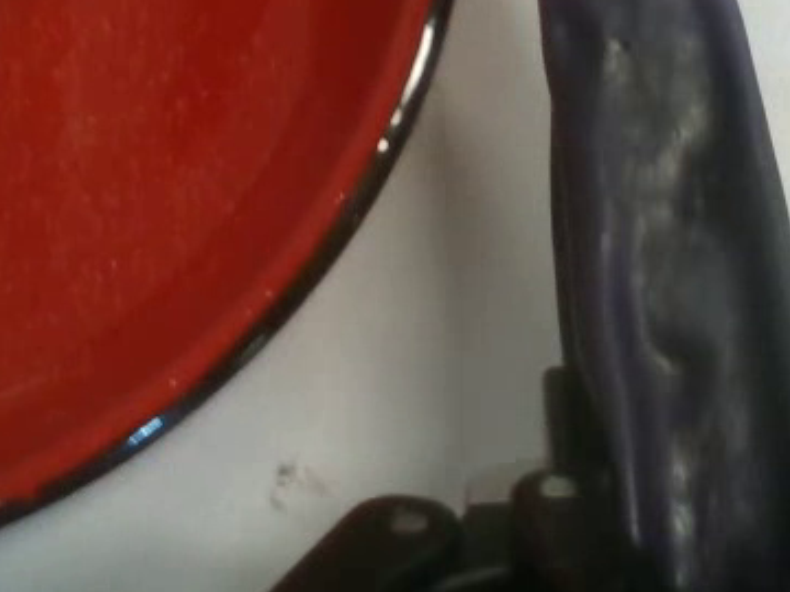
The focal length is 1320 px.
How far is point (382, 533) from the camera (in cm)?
13.3
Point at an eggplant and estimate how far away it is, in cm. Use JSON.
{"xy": [681, 305], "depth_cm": 15.7}
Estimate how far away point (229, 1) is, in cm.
25.6
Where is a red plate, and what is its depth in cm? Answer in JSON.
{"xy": [73, 117], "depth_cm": 25.3}
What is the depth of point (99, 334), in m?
0.244
